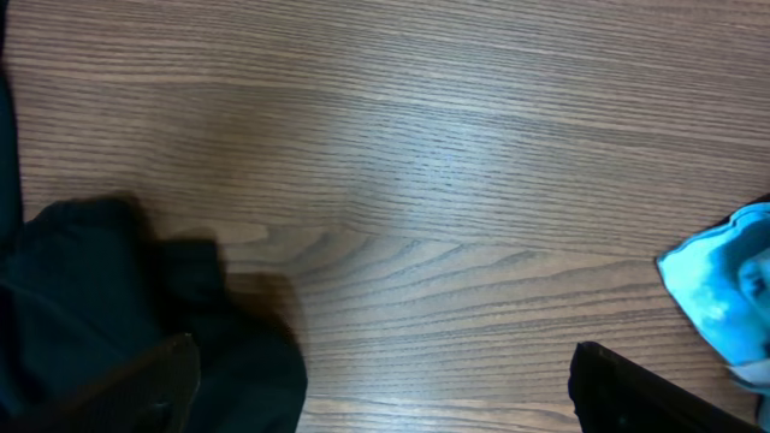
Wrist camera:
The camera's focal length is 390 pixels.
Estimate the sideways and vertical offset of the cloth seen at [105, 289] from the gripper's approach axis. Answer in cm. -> Left 16.1 cm and down 6.3 cm
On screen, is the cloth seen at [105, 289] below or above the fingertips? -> Above
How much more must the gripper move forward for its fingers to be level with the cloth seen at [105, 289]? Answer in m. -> 0.111 m
